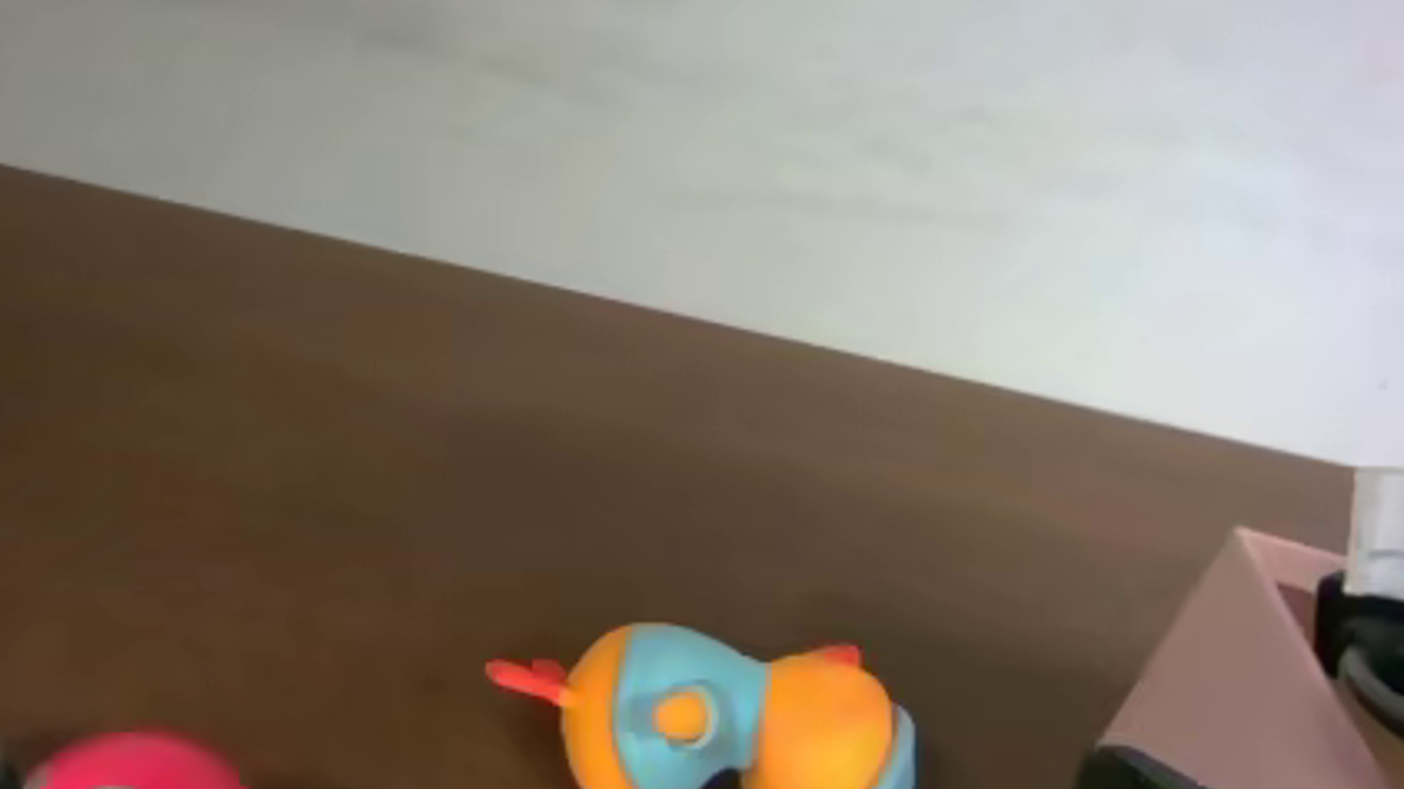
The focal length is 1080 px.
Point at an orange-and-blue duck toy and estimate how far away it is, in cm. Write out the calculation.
Pixel: (680, 710)
Edges: (565, 719), (911, 760)
Size in the image = √((911 - 565)² + (760 - 719)²) = 348 px
True size ≈ 9.6 cm
Depth = focal length · true size / size in the image = 1080 · 9.6 / 348 = 29.8 cm
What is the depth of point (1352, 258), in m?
0.560
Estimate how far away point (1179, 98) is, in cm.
53.4
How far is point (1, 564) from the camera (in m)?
0.352
